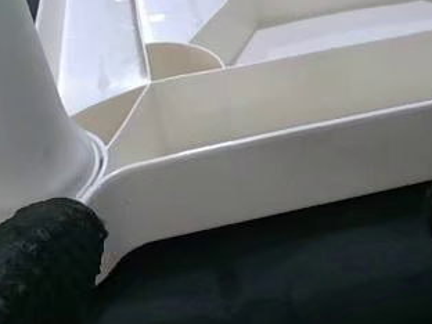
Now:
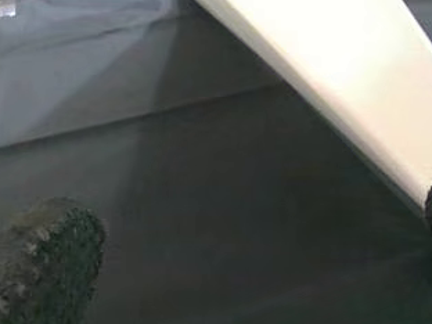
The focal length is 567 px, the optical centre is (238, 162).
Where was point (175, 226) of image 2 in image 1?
hidden
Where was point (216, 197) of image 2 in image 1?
out of view
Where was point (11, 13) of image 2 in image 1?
out of view
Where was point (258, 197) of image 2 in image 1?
out of view
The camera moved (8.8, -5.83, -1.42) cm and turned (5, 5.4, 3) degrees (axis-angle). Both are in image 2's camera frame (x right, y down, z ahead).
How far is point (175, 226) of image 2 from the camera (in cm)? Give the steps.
Same point in image 1: hidden, so can't triangulate
Depth ≈ 30.1 cm
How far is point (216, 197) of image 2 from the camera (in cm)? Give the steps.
Same point in image 1: out of view, so can't triangulate
Depth ≈ 32.0 cm
